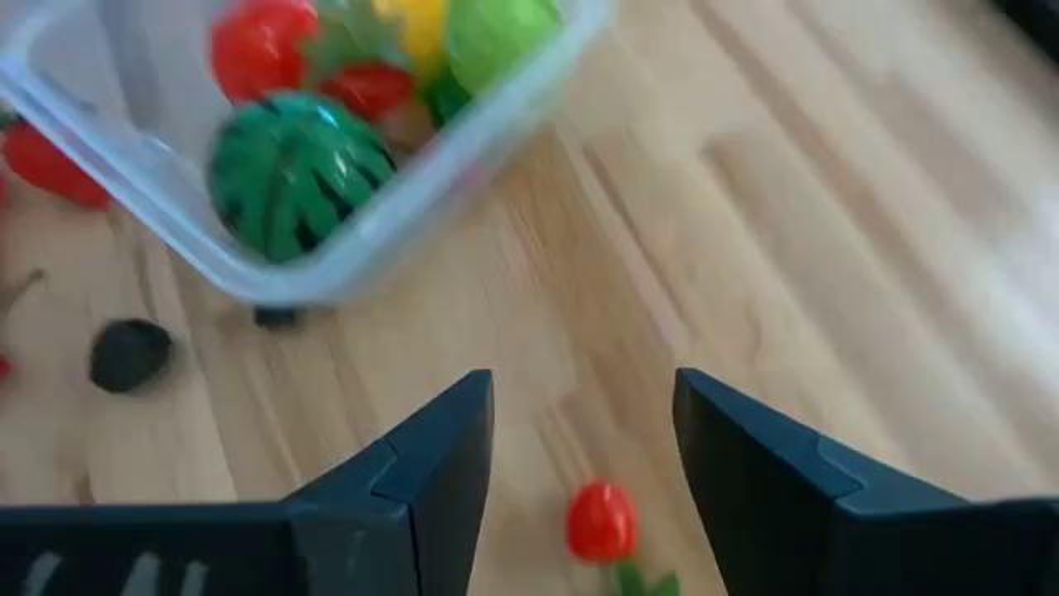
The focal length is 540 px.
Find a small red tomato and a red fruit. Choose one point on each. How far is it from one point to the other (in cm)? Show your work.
Small red tomato: at (601, 515), depth ≈ 17.4 cm
Red fruit: at (373, 88), depth ≈ 20.2 cm
Gap in the image plane ≈ 17.2 cm
Depth gap = 20.2 - 17.4 = 2.8 cm
Total distance = √(gap in the image plane² + depth gap²) = √(17.2² + 2.8²) = 17.4 cm
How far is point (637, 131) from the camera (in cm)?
24.4
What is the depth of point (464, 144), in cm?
16.6
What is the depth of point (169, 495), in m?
0.188
